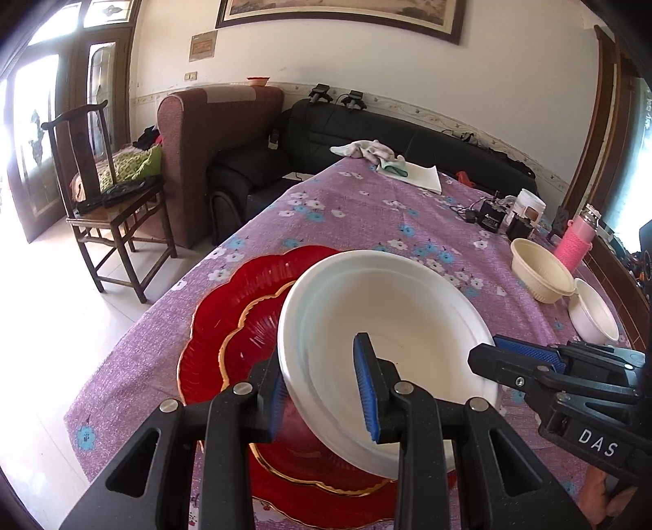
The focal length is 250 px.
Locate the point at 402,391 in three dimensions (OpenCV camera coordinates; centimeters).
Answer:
(2.7, 4.0, 7.6)

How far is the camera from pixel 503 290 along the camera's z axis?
11.24 inches

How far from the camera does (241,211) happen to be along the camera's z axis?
4.152ft

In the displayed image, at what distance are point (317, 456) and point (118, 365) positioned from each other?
0.515ft

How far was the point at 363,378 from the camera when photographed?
91 mm

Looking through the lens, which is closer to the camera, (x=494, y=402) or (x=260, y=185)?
(x=494, y=402)

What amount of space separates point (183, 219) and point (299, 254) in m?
1.280

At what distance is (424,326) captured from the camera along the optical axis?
0.514 ft

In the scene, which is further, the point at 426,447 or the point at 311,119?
the point at 311,119

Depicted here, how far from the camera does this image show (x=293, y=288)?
0.120 metres

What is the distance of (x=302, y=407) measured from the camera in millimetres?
84

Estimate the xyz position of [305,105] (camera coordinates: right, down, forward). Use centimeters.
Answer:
(-12.5, -112.5, 139.1)

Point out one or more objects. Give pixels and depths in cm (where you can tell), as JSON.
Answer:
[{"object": "cream bowl", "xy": [537, 270]}, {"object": "red plates", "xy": [241, 326], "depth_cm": 16.2}, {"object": "small white bowl", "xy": [593, 318]}]

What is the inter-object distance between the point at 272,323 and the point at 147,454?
0.130 metres

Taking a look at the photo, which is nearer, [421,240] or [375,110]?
[421,240]

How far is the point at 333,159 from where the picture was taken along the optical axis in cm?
142.5

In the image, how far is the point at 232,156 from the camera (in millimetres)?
1187

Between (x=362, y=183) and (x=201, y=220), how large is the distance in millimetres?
1185
